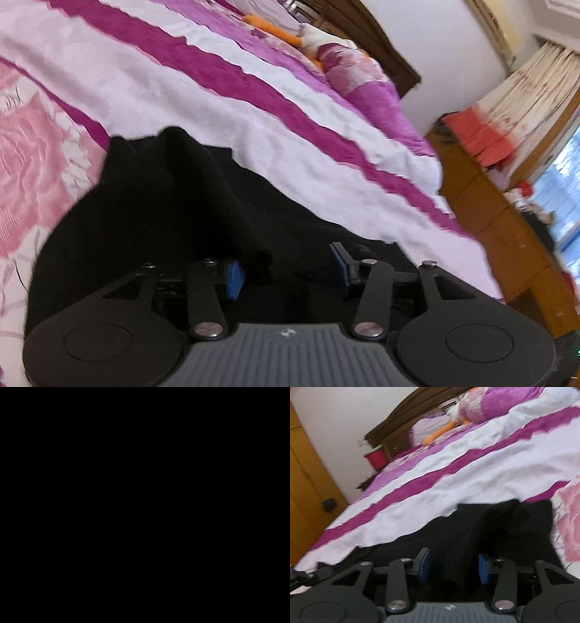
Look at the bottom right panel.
How far away from the viewer does the garment at column 517, row 524 sit (m)?

0.150 meters

More than 0.3 meters between the camera and the point at column 347, row 526? Reply YES or NO.

YES

please estimate depth for the point at column 485, row 451
Use m.

0.446 meters

How far back from the lens is the point at column 452, row 388 (m)?

1.686 meters

